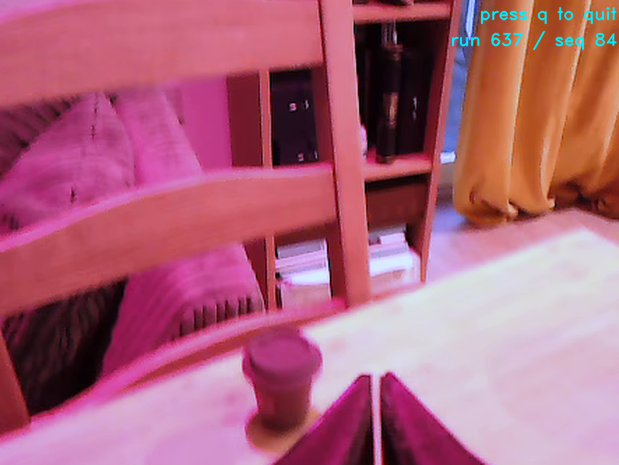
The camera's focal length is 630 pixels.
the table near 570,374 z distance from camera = 0.330 m
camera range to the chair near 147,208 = 0.467 m
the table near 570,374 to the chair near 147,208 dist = 0.306 m
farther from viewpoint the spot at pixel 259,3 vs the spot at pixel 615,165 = The spot at pixel 615,165
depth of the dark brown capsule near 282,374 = 0.275 m
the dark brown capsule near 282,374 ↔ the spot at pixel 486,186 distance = 1.601 m
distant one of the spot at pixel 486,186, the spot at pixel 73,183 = The spot at pixel 486,186
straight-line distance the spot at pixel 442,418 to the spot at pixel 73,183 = 0.577 m
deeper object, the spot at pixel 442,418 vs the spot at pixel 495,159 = The spot at pixel 495,159
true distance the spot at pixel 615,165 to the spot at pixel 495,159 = 0.462 m
